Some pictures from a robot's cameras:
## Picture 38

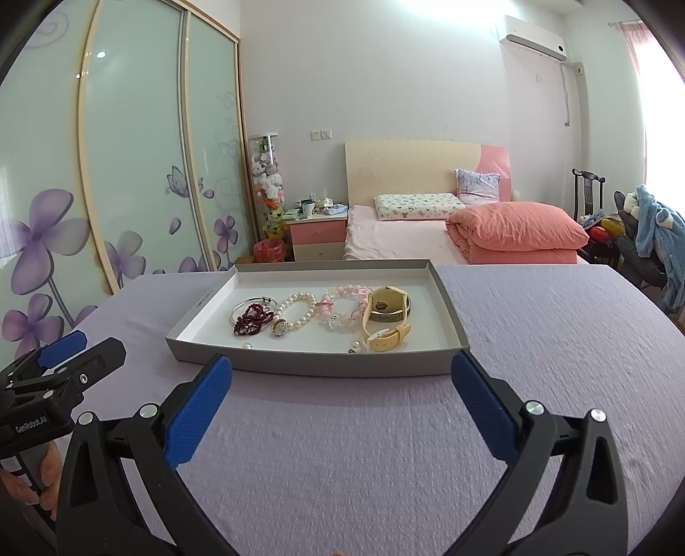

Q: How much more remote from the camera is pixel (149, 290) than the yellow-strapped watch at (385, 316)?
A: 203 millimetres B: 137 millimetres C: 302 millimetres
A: B: 137 millimetres
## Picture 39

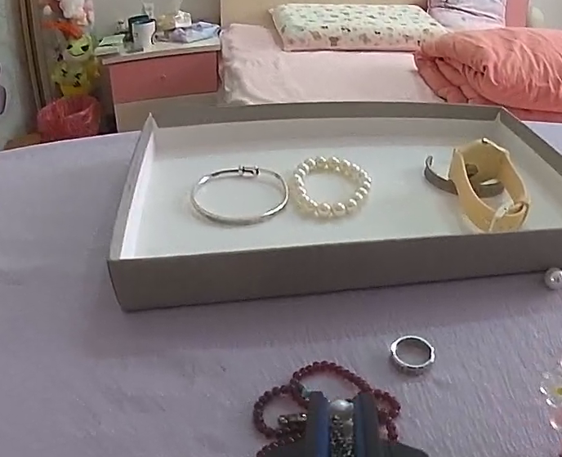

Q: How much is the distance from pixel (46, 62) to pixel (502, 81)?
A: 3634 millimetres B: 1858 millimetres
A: B: 1858 millimetres
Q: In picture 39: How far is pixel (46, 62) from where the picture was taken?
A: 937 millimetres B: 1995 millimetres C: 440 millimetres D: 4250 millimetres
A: B: 1995 millimetres
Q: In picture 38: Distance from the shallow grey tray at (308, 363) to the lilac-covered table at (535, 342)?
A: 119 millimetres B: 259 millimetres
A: B: 259 millimetres
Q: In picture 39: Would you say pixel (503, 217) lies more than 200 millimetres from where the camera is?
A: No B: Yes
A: B: Yes
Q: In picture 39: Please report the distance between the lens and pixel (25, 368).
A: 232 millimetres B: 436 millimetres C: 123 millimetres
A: A: 232 millimetres
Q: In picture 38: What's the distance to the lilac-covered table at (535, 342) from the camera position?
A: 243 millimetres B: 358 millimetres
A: A: 243 millimetres
